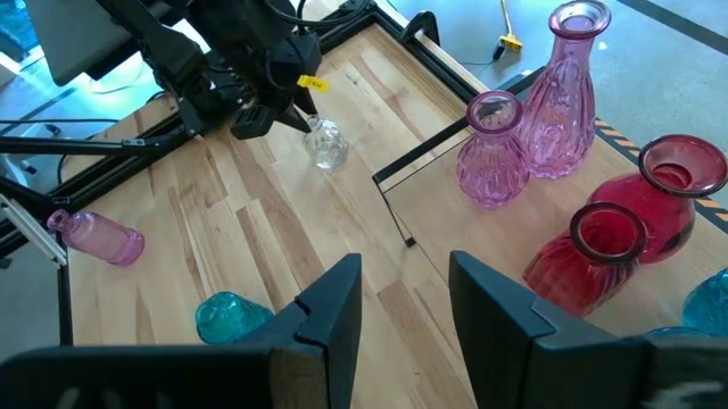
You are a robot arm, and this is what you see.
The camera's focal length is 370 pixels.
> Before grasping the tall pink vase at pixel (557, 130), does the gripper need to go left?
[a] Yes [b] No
[b]
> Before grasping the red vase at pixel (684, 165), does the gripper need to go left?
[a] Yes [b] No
[b]
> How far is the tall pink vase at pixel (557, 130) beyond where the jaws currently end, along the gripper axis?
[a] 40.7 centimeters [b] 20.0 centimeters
[b]
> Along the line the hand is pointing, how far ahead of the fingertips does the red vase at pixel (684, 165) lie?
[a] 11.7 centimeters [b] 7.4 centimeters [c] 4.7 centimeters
[a]
